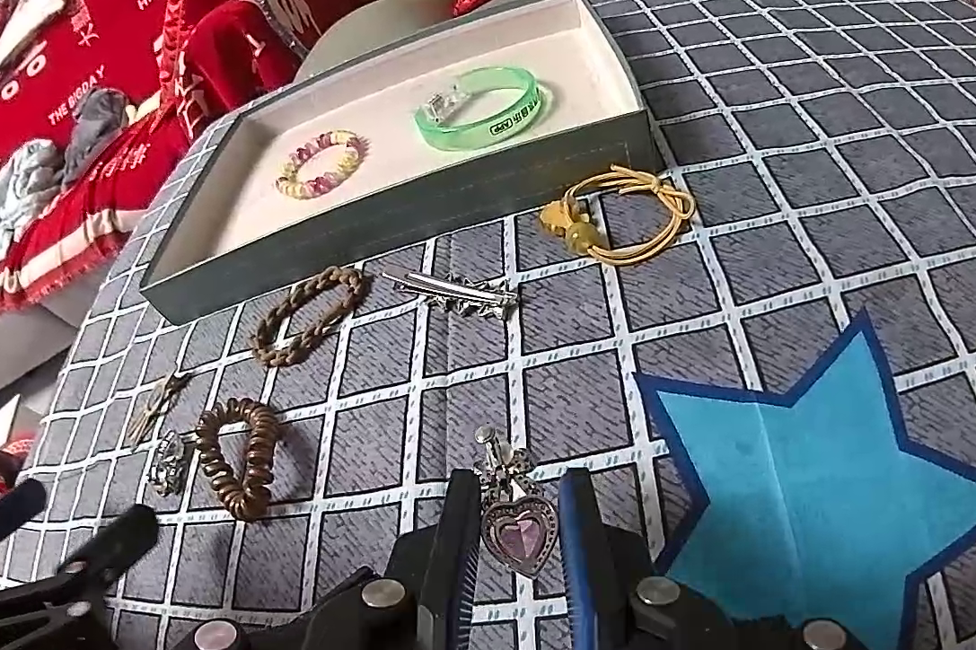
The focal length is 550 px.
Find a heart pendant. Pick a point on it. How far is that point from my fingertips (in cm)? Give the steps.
Where the fingertips would meet: pixel (519, 501), depth ≈ 12.9 cm
Heart pendant: pixel (522, 528), depth ≈ 12.4 cm
Forward = object depth - fingertip depth = 12.4 - 12.9 = -0.5 cm
Right of the fingertips ≈ 0.1 cm
Down from the fingertips ≈ 0.5 cm
Total distance = sqrt(forward^2 + right^2 + down^2) = sqrt((-0.5)^2 + 0.1^2 + 0.5^2) = 0.7 cm
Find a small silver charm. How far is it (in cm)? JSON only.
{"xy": [172, 451], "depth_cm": 23.1}
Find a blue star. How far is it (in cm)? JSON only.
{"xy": [816, 507], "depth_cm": 13.6}
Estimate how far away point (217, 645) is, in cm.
6.0
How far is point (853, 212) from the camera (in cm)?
19.0
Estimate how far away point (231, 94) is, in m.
0.811
